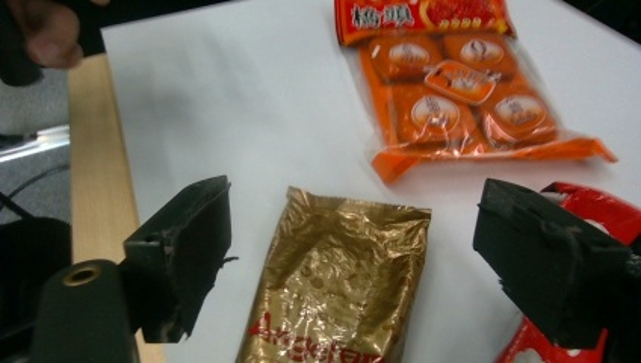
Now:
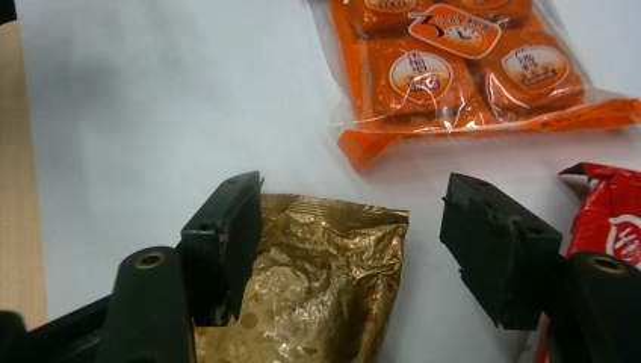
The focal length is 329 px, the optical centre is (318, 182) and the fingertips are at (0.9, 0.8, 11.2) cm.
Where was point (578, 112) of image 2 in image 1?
[553, 146]
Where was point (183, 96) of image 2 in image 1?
[245, 121]
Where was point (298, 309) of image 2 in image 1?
[351, 277]
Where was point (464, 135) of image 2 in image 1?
[468, 160]
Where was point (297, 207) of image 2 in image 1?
[344, 208]
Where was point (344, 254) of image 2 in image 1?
[382, 241]
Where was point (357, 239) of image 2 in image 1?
[392, 231]
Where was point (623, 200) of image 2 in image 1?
[584, 208]
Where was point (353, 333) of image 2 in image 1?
[392, 293]
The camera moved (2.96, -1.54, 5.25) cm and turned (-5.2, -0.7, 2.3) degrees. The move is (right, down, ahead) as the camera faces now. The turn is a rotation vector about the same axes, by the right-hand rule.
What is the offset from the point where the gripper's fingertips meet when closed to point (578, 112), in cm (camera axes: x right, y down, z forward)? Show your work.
Same point in image 1: (553, 146)
Lens distortion: small
Without the rotation = (553, 146) rotated by (5.2, 0.7, -2.3) degrees = (561, 105)
Parallax in x = 561 - 578 = -17 px
Pixels from centre = 561 - 318 = 243 px
Depth = (focal length × move right - pixels from centre × move ahead) / parallax = (329 × 2.96 - 243 × 5.25) / (-17) = (973.84 - 1275.75) / (-17) = -301.91 / (-17) = 17.8 cm
Right of the camera = (x - centre x) × depth / focal length = (578 - 318) × 17.8 / 329 = 14.1 cm
Down from the camera = (y - centre y) × depth / focal length = (112 - 182) × 17.8 / 329 = -3.8 cm
From the fingertips = (right, down, depth) - fingertips = (14.1, -3.8, 17.8) - (0.9, 0.8, 11.2) = (13.2, -4.6, 6.6) cm
If I closed now, would that point be between the fingertips? no
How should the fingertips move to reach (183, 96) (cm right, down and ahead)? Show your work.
Same point in image 1: (245, 121)
Lens distortion: small
Without the rotation = (245, 121) rotated by (5.2, 0.7, -2.3) degrees = (245, 93)
Parallax in x = 245 - 183 = 62 px
Pixels from centre = 245 - 318 = -73 px
Depth = (focal length × move right - pixels from centre × move ahead) / parallax = (329 × 2.96 - (-73) × 5.25) / 62 = (973.84 - (-383.25)) / 62 = 1357.09 / 62 = 21.9 cm
Right of the camera = (x - centre x) × depth / focal length = (183 - 318) × 21.9 / 329 = -9.0 cm
Down from the camera = (y - centre y) × depth / focal length = (96 - 182) × 21.9 / 329 = -5.7 cm
From the fingertips = (right, down, depth) - fingertips = (-9.0, -5.7, 21.9) - (0.9, 0.8, 11.2) = (-9.9, -6.5, 10.7) cm
If I closed now, would that point be between the fingertips? no
